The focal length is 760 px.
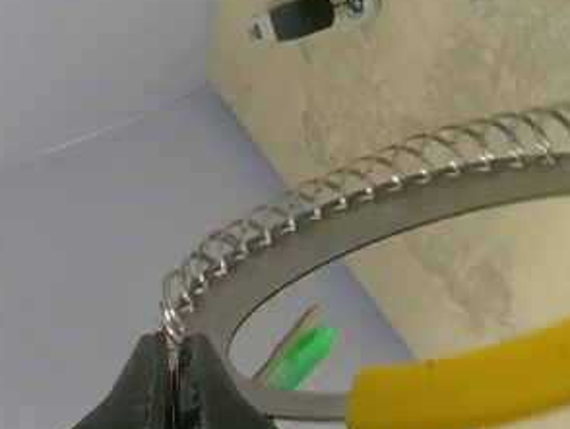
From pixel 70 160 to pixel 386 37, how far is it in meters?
0.405

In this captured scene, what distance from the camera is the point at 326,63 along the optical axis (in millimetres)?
681

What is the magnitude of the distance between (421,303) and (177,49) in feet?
1.243

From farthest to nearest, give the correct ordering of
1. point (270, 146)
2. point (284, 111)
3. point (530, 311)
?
point (270, 146) > point (284, 111) > point (530, 311)

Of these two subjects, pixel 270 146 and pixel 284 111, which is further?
pixel 270 146

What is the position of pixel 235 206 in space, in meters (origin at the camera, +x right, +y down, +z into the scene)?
(-0.056, -0.008, 0.846)

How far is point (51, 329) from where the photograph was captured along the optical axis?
731 millimetres

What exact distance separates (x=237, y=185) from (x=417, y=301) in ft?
0.842

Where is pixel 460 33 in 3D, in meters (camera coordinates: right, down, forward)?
(0.115, -0.119, 0.534)

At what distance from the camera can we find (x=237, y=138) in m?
0.892

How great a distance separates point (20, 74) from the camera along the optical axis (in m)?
0.725

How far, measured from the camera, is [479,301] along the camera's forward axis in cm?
63.1

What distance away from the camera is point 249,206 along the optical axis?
0.850 meters

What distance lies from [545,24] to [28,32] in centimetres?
44.6

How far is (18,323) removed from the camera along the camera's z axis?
0.728 meters

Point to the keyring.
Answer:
[553, 354]

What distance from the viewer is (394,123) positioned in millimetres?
633

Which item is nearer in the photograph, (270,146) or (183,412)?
(183,412)
